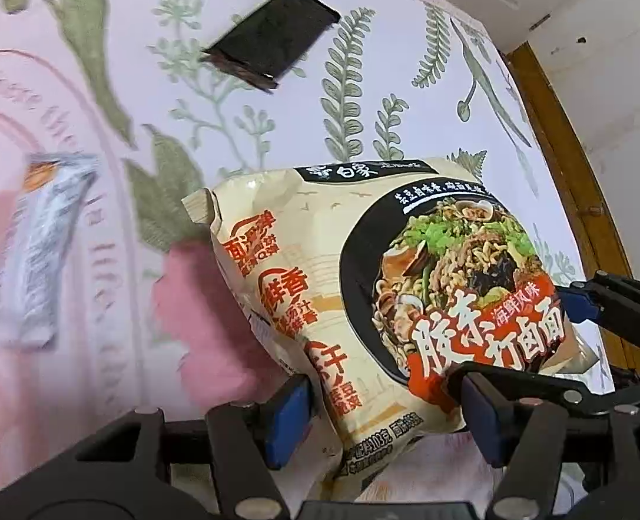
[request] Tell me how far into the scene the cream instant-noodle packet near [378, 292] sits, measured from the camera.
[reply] 6.2 inches
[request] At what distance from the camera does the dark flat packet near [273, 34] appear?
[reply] 11.8 inches
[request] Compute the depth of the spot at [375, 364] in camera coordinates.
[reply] 5.6 inches
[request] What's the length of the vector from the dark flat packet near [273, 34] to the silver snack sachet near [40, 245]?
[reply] 8.7 inches
